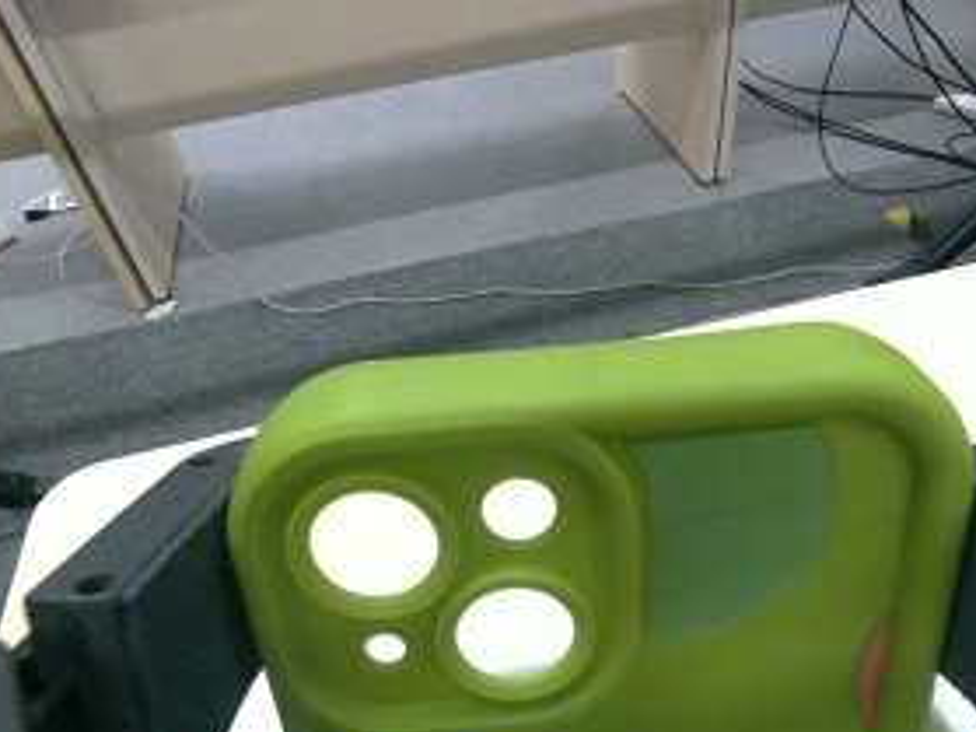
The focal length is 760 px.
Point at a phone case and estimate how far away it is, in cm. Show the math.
Location: (596, 551)
Edges: (243, 583), (949, 583)
Size in pixels = 949 - 243 = 706 px
Real size ≈ 6.8 cm
Distance from the camera = focal length · real size / size in pixels = 760 · 6.8 / 706 = 7.3 cm
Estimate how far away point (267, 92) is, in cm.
131.5
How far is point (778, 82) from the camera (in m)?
1.94
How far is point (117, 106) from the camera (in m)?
1.26
